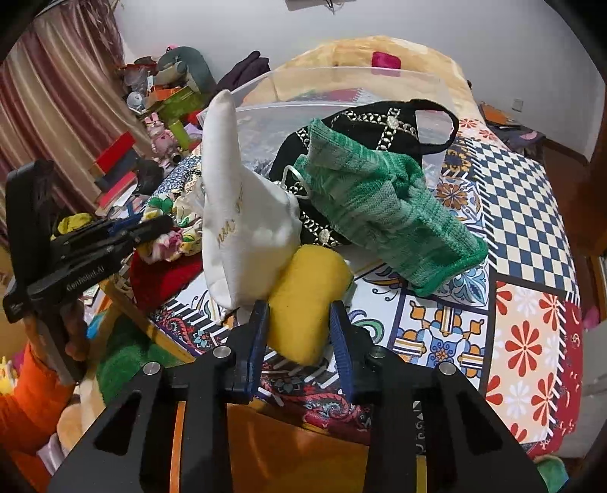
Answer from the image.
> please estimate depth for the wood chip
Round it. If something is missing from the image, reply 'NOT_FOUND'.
NOT_FOUND
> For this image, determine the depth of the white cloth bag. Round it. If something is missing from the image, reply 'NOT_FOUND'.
The white cloth bag has a depth from the camera of 10cm.
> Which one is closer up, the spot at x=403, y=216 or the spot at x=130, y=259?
Of the spot at x=403, y=216 and the spot at x=130, y=259, the shallower in depth is the spot at x=403, y=216.
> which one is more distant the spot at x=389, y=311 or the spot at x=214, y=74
Given the spot at x=389, y=311 and the spot at x=214, y=74, the farther one from the lens is the spot at x=214, y=74.
